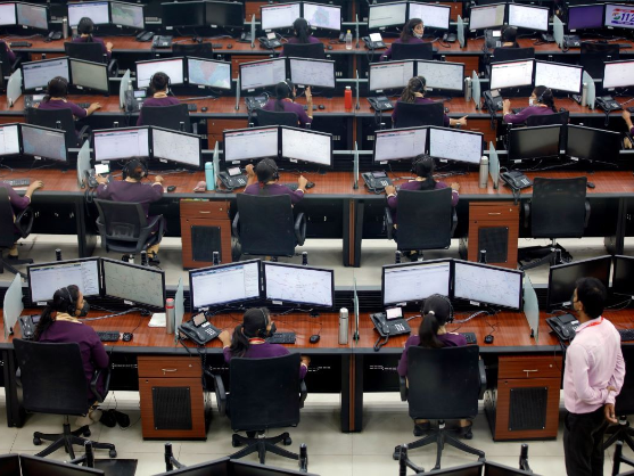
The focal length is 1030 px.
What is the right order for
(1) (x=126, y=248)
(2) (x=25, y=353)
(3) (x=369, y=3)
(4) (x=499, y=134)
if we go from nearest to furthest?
(2) (x=25, y=353) → (1) (x=126, y=248) → (4) (x=499, y=134) → (3) (x=369, y=3)

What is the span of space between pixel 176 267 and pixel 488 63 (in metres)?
4.59

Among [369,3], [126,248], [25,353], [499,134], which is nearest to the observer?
[25,353]

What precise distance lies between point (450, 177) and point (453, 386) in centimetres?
300

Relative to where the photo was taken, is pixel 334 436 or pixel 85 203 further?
pixel 85 203

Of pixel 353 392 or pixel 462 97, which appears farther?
pixel 462 97

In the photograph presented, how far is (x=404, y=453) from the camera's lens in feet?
18.1

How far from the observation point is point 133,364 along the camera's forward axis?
279 inches

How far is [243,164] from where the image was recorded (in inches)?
354

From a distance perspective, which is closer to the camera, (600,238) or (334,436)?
(334,436)

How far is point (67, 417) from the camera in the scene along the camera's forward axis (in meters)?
6.69

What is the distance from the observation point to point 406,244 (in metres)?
8.21

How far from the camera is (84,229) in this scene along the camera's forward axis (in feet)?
29.4

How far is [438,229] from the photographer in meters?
8.18

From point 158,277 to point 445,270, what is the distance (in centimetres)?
192

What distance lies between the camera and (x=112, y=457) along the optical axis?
659cm

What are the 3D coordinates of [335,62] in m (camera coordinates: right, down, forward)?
(0.20, -1.92, 11.26)

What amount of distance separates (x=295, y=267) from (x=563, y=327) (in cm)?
180

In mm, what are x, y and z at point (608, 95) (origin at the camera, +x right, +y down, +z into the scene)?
(3063, -1502, 10846)

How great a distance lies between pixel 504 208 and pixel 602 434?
2.90 m

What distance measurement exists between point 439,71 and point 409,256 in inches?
101

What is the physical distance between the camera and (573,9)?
39.3 feet

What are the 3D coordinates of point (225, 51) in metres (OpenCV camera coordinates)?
(-1.03, -2.10, 11.59)
